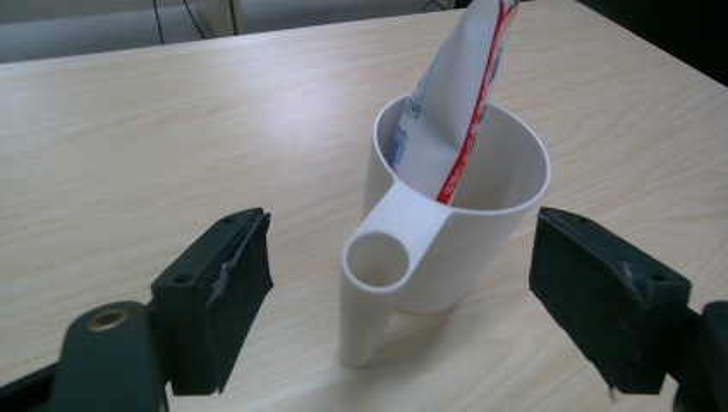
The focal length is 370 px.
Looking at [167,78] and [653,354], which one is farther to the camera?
[167,78]

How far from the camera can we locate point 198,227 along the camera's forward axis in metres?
0.228

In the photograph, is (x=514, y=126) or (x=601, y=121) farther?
(x=601, y=121)

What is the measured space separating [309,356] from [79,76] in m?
0.298

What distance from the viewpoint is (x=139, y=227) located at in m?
0.224

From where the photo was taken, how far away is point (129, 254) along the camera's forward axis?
0.212 meters

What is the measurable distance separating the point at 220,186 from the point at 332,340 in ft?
0.419

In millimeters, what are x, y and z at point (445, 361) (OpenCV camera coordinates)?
(43, 82, 196)

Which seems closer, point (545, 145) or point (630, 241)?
point (630, 241)

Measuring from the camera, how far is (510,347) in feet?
0.673

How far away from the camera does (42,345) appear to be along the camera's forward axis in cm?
17.8

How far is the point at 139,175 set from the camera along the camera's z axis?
0.248m

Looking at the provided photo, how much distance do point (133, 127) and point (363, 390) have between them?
0.801 feet

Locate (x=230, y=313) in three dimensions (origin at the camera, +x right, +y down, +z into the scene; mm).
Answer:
(-27, 22, 76)

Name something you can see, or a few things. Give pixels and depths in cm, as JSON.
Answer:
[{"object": "tube", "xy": [455, 110], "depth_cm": 14.7}]

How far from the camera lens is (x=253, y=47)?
358 millimetres

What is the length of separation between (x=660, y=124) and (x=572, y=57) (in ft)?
0.391

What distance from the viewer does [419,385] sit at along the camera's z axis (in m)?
0.188
